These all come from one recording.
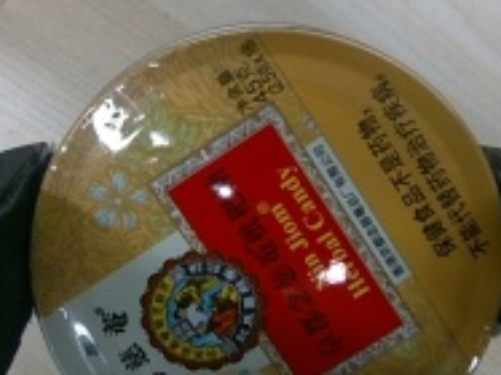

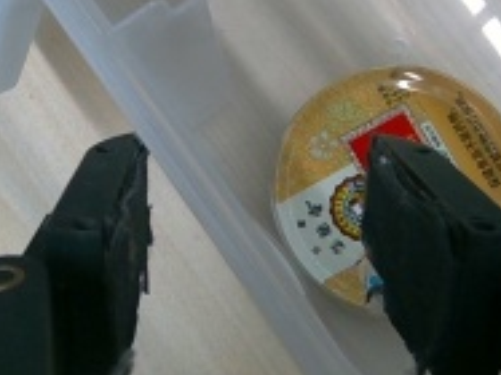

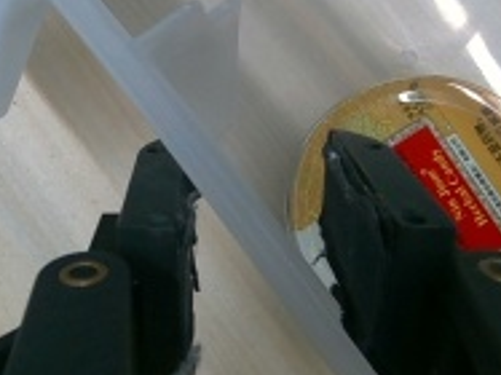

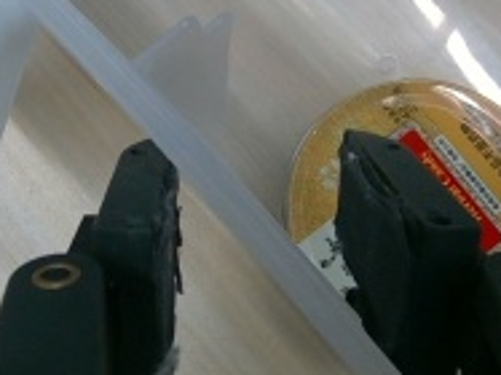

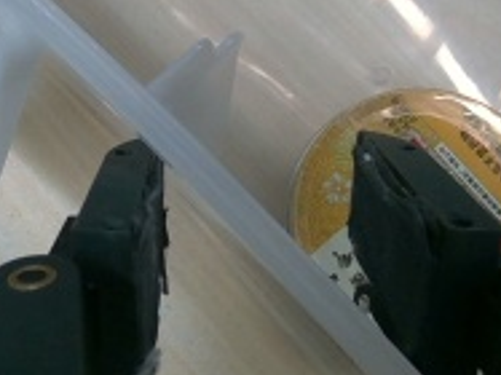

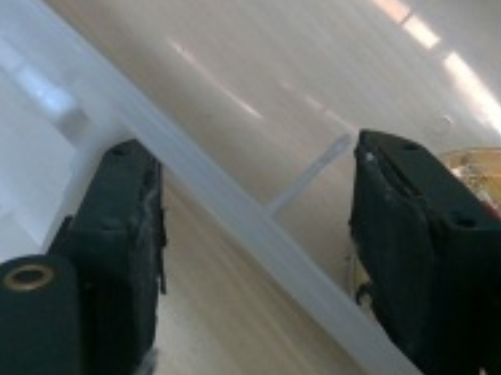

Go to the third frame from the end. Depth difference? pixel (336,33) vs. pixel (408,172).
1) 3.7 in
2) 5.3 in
1
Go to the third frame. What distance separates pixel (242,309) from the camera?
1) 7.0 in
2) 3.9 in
1
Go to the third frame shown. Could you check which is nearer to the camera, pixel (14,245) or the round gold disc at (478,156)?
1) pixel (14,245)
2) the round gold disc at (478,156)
2
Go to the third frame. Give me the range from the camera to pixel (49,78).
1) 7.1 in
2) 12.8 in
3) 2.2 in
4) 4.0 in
1
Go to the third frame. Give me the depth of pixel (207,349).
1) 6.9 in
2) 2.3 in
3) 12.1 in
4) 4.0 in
1
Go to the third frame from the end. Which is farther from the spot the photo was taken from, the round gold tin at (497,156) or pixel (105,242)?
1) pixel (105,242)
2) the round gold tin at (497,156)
2
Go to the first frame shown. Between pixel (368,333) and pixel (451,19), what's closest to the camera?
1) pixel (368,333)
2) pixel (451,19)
1
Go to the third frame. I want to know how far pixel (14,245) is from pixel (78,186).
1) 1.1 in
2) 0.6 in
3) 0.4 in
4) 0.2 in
1
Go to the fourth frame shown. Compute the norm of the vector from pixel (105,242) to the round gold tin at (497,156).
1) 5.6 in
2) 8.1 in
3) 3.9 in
3
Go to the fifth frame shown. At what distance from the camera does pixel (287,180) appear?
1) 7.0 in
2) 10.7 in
1
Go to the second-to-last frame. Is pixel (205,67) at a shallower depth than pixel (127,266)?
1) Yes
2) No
2
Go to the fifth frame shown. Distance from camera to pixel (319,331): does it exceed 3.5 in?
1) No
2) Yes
2
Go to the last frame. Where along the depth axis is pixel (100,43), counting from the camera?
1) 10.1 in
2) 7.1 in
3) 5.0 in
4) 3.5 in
2
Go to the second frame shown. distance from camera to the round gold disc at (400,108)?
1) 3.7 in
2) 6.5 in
2
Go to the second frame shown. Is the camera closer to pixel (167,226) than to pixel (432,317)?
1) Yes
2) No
2
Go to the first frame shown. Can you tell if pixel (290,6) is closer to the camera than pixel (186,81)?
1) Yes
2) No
2
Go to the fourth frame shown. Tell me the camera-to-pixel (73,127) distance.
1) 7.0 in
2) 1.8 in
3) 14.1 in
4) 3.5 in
1
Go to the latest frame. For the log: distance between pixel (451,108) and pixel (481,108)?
0.4 in
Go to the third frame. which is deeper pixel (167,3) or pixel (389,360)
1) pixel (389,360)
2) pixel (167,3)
2
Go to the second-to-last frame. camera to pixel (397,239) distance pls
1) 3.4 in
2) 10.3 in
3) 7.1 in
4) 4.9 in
1
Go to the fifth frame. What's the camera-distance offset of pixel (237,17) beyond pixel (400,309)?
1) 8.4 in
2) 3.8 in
2
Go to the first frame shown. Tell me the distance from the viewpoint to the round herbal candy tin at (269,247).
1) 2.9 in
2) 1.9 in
1
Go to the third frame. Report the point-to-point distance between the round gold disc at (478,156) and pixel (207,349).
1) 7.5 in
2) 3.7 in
2
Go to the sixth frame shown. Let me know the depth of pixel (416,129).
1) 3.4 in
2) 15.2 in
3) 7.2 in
3
